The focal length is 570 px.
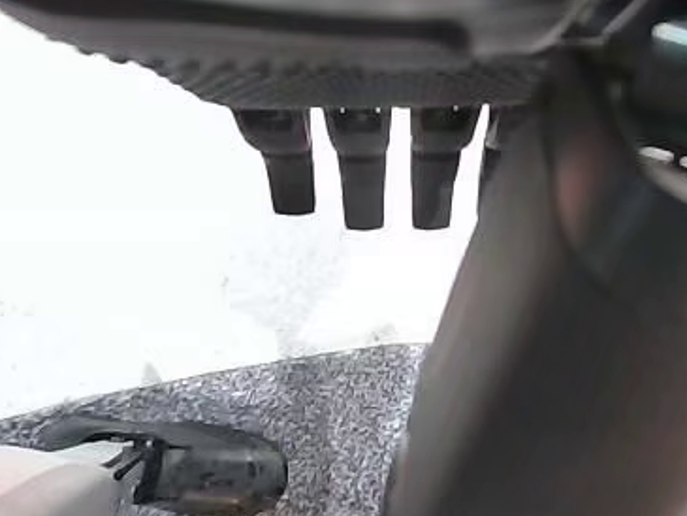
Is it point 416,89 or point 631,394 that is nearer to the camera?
point 631,394

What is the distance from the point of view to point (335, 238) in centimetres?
58.3

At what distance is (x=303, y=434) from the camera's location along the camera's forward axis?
53.1 cm

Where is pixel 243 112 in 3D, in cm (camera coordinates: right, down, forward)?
(-2.2, -3.3, 13.3)

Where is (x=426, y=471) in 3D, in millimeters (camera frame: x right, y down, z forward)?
(10, 26, 70)

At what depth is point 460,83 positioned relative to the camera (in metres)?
0.068

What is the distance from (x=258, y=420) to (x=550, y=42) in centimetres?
51.3

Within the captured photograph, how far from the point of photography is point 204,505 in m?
0.486

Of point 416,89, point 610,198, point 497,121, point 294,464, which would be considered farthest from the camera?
point 294,464

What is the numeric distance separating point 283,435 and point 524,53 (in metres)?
0.510

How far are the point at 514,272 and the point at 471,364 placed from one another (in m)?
0.012

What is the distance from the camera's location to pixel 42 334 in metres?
0.532

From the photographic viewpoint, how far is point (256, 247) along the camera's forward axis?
22.36 inches

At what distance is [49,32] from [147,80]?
57.0cm

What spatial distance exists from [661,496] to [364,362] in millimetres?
500

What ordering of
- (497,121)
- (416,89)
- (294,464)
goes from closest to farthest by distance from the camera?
(416,89) → (497,121) → (294,464)

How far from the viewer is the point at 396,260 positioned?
586mm

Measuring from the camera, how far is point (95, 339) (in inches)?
21.02

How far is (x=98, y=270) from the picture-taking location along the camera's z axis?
54.7 cm

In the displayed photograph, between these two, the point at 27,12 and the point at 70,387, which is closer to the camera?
the point at 27,12

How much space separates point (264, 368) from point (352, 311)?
0.326ft

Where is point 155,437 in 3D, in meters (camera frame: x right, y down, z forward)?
(-0.148, 0.144, 0.477)

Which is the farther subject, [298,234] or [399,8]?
[298,234]
